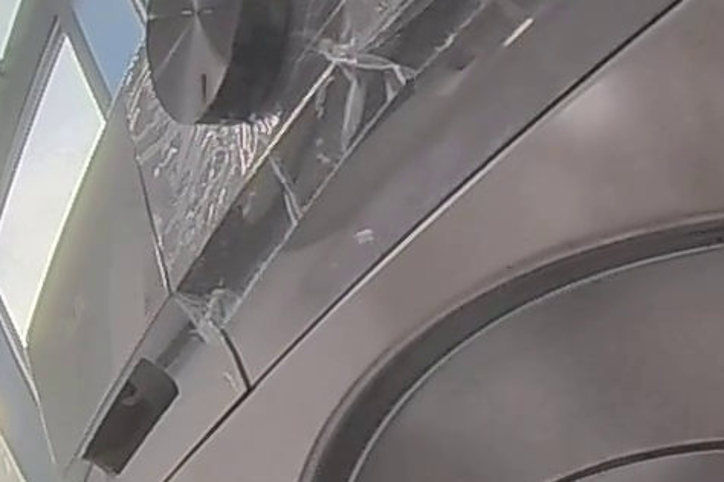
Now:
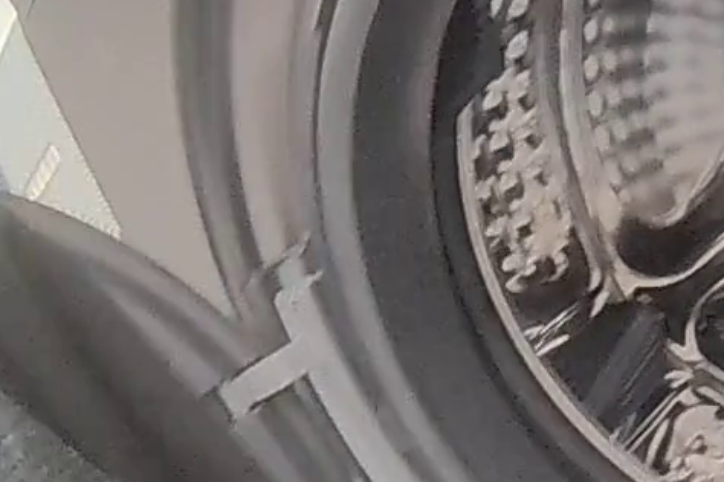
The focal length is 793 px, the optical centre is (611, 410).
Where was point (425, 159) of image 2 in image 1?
out of view
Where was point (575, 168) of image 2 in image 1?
out of view
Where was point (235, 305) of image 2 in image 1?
out of view
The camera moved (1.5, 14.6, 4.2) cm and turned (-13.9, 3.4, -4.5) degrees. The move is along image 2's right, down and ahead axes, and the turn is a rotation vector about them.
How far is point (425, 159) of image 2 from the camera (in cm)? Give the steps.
In image 1: out of view, so can't triangulate
Depth ≈ 29.6 cm
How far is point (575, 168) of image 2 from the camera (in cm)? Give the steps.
In image 1: out of view, so can't triangulate
Depth ≈ 55.7 cm
